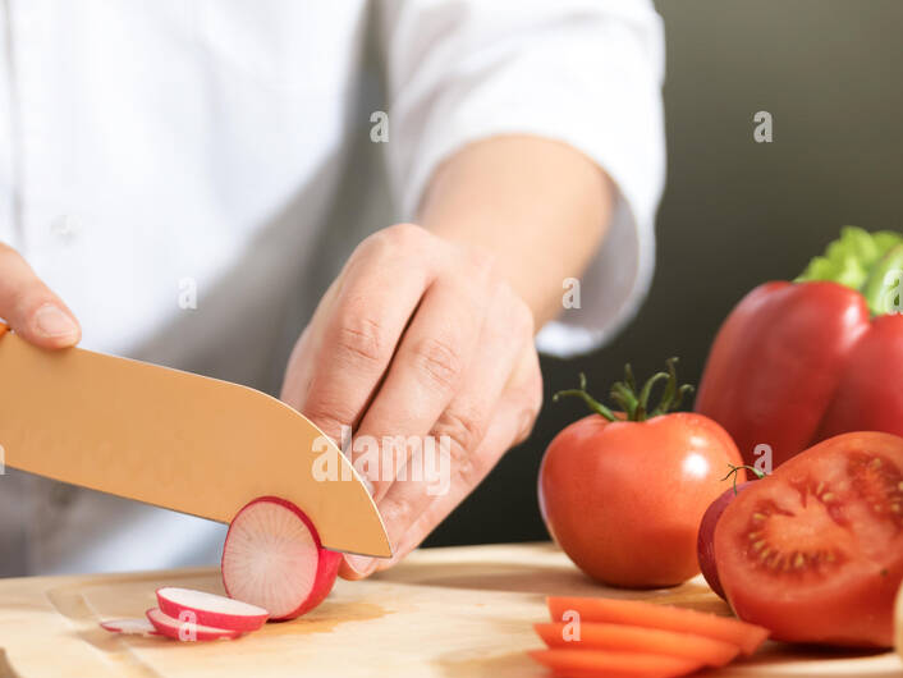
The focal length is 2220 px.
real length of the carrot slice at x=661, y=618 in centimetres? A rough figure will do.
6
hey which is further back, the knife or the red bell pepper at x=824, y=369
red bell pepper
